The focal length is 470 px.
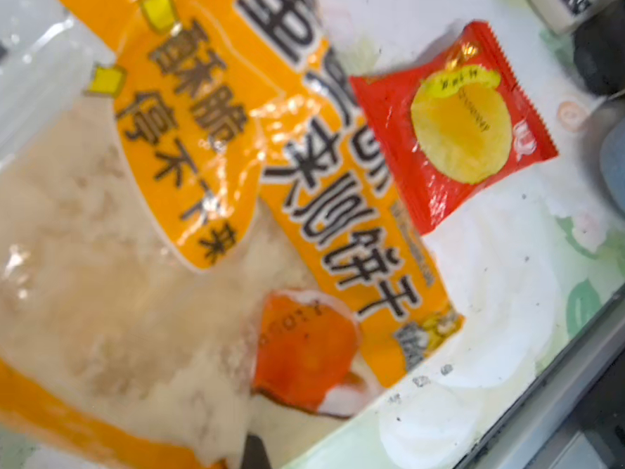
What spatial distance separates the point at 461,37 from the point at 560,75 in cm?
8.4

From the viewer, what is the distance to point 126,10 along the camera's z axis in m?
0.058

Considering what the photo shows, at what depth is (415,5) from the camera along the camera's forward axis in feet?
0.992

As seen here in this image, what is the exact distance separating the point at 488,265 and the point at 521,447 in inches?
3.31

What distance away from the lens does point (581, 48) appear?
0.325m

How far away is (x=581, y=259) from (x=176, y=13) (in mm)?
297

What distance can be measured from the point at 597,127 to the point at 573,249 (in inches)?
3.20

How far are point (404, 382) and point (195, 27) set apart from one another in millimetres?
215

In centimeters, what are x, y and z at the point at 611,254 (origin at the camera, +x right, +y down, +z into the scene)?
(16.6, 0.9, 31.3)

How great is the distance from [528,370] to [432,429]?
2.50 inches

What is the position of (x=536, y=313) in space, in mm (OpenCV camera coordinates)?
(115, 38, 285)

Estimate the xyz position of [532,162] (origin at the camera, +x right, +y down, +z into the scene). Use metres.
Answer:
(0.120, -0.040, 0.297)

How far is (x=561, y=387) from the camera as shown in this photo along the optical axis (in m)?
0.281

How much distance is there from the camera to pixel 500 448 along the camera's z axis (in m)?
0.261

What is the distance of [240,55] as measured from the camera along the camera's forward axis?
0.217ft

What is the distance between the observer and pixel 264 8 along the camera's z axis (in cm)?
6.5

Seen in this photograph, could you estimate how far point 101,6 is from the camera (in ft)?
0.186

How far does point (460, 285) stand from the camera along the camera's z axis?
27.0 cm
